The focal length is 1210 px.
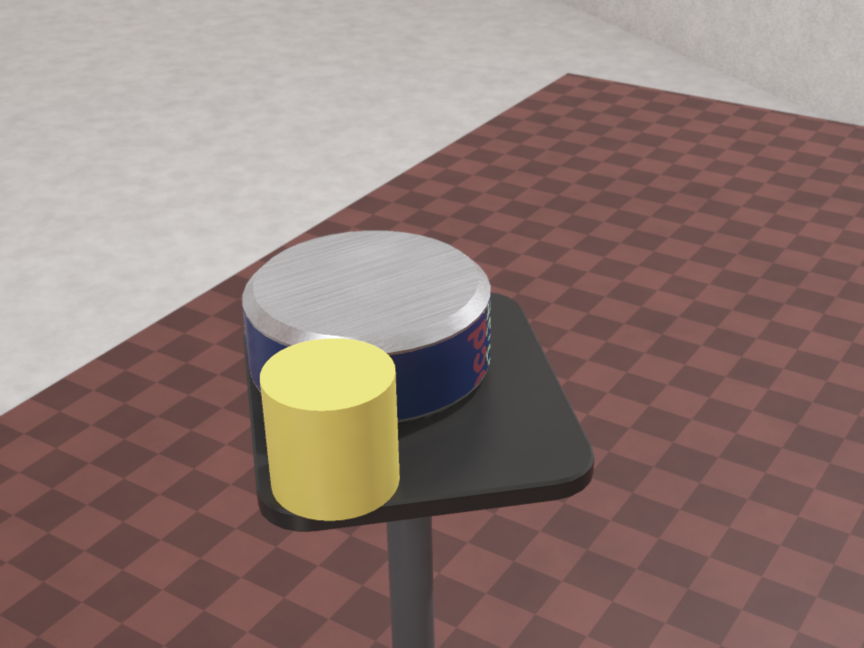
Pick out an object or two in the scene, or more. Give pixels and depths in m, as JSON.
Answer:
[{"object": "cylinder", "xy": [331, 427], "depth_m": 0.341}]

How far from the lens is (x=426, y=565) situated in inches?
17.83

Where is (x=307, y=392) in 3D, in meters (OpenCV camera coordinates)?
(-0.036, 0.020, 0.346)

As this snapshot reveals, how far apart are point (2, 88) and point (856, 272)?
328.3cm

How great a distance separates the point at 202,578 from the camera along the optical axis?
0.65m

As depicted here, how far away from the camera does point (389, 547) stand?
1.481 feet

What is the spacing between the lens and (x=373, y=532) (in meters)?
0.68

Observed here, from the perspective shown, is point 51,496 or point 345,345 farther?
point 51,496

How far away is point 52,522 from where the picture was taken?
69.0 centimetres

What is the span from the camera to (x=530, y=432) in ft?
1.29

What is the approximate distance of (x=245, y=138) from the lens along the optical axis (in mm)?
3303

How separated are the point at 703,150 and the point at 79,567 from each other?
0.73 metres

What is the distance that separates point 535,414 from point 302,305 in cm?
8.5

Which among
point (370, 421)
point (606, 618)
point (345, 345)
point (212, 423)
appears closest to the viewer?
point (370, 421)

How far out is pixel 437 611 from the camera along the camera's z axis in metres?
0.62

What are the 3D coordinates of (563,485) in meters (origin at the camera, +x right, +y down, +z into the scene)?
(0.041, 0.050, 0.373)

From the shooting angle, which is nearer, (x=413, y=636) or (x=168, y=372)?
(x=413, y=636)

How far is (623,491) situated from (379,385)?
15.20 inches
